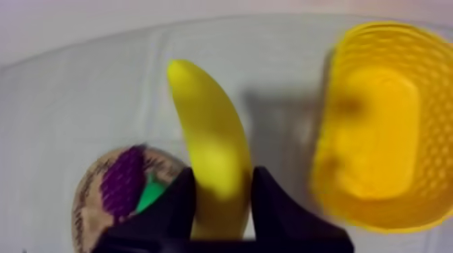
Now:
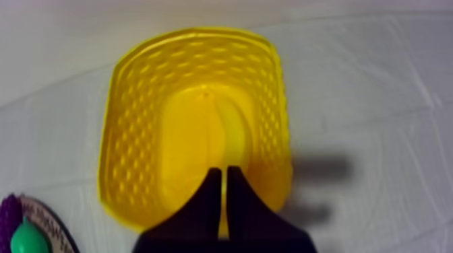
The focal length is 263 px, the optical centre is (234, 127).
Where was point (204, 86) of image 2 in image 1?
[383, 71]
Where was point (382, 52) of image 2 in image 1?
out of view
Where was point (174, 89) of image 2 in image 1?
[356, 67]
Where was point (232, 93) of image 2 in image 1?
[406, 85]
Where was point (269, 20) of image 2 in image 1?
[435, 19]
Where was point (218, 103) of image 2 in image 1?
[393, 91]
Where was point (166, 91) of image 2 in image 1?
[350, 68]
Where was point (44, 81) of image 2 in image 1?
[179, 17]
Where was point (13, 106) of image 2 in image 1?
[127, 39]
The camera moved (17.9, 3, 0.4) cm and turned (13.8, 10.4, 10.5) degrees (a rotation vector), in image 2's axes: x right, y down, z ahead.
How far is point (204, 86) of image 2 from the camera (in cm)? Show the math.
In image 1: (383, 71)
Lens distortion: too large to triangulate
Depth ≈ 36.3 cm
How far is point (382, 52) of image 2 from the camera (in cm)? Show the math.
In image 1: out of view, so can't triangulate
Depth ≈ 35.8 cm
